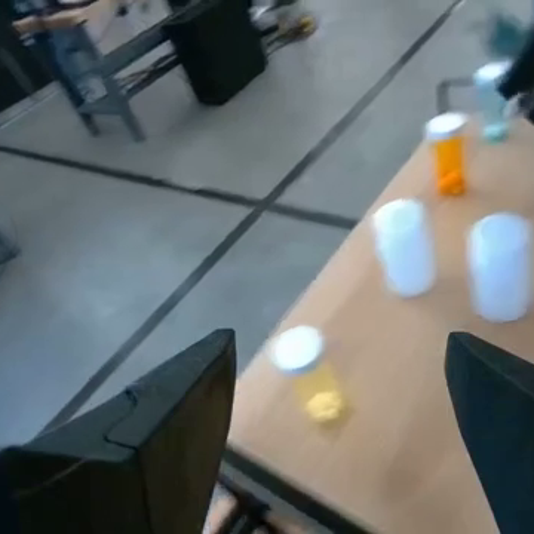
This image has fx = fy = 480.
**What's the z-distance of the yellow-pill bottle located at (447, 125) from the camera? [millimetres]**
Around 363 mm.

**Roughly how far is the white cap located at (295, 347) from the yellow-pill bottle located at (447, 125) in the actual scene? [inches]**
Around 8.6 in.

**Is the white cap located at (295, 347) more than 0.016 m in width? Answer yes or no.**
Yes.

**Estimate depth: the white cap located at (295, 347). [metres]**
Around 0.249 m.

